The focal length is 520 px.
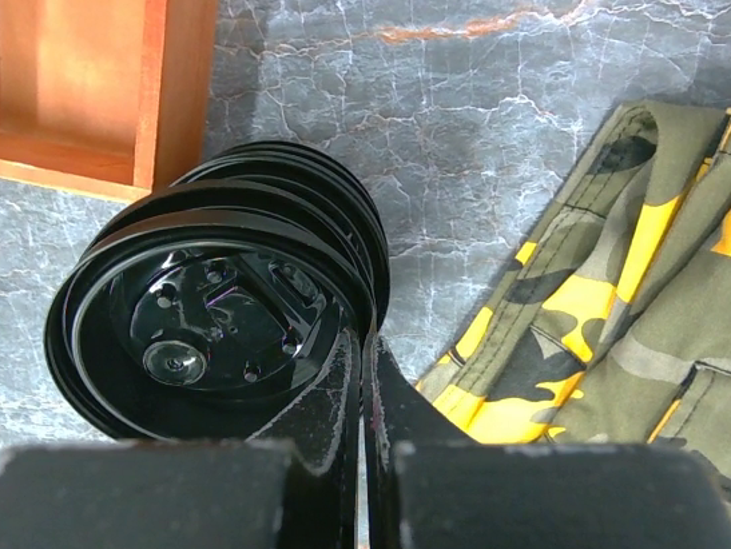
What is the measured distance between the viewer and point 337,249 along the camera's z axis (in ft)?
0.513

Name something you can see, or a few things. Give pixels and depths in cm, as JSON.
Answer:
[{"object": "top lid", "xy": [213, 319], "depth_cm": 16.0}]

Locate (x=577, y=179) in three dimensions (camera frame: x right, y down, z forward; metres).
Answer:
(0.089, -0.040, 0.218)

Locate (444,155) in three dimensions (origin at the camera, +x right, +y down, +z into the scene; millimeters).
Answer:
(33, -50, 220)

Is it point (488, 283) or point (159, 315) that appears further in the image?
point (488, 283)

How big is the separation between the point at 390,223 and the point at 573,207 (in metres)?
0.078

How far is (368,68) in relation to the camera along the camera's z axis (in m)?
0.210

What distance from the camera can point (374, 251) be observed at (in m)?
0.180

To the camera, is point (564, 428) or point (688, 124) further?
point (564, 428)

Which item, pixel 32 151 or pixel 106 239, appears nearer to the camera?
pixel 106 239

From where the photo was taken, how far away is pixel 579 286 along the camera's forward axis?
0.741ft

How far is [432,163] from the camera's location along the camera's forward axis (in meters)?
0.222

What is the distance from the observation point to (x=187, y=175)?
0.574 ft

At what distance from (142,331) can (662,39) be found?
0.714ft

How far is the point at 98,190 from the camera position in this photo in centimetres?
18.4

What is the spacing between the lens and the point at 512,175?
0.726 feet

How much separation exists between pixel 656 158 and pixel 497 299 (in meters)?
0.084

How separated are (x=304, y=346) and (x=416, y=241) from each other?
0.088 meters
